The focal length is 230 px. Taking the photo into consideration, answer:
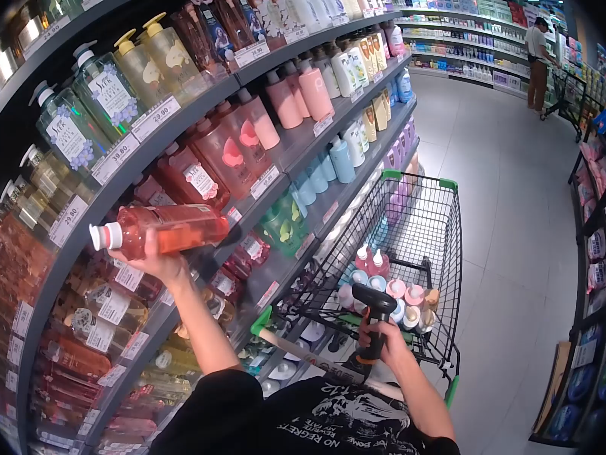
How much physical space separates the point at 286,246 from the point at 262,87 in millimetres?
544

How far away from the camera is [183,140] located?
47.5 centimetres

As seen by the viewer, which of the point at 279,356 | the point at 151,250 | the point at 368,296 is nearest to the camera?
the point at 151,250

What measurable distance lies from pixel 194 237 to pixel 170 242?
0.155 feet

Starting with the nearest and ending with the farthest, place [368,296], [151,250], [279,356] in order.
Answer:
1. [151,250]
2. [368,296]
3. [279,356]

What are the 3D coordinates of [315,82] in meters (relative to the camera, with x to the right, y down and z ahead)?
(0.042, -0.449, 0.621)

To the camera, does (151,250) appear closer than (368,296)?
Yes

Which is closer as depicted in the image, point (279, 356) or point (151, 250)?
point (151, 250)

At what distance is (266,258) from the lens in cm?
88.9

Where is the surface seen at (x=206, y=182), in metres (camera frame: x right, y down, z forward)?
(-0.241, -0.115, 0.540)

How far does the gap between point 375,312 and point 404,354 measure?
0.105m

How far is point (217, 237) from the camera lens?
16.38 inches

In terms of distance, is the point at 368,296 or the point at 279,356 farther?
the point at 279,356

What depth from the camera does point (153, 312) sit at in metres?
0.459

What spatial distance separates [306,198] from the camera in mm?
936

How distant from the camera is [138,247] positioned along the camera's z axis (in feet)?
0.811

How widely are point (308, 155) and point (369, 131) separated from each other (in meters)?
0.533

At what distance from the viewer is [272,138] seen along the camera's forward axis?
0.704 meters

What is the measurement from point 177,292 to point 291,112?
2.207 feet

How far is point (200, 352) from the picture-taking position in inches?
12.72

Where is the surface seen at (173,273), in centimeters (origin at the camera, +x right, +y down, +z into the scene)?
(-18.6, 6.6, 29.4)

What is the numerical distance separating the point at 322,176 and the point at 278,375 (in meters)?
0.970

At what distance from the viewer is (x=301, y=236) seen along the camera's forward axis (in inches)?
35.42
